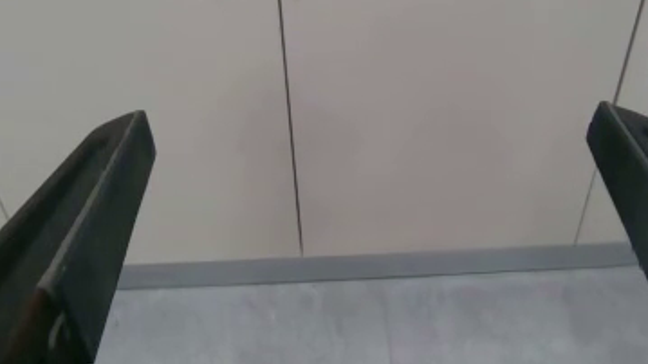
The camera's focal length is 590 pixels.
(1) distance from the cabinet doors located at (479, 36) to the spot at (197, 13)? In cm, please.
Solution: 31.2
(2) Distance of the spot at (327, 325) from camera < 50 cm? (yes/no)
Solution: no
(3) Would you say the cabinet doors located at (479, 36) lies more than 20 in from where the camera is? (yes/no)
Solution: yes
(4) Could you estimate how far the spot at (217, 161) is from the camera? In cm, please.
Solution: 74.7
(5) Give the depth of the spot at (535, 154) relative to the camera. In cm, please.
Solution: 76.5
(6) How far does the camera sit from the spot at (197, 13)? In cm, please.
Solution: 61.8
